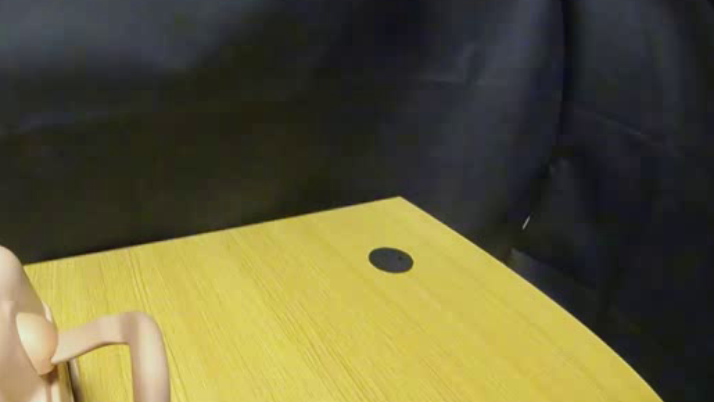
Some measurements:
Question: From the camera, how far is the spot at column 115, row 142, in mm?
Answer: 402 mm

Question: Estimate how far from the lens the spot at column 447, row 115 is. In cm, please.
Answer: 68.1 cm

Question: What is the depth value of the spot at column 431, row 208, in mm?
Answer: 746 mm

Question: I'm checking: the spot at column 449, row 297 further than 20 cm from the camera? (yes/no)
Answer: Yes

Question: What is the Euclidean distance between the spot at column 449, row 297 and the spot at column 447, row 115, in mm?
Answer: 338 mm

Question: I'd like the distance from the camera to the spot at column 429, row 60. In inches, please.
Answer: 24.2 in

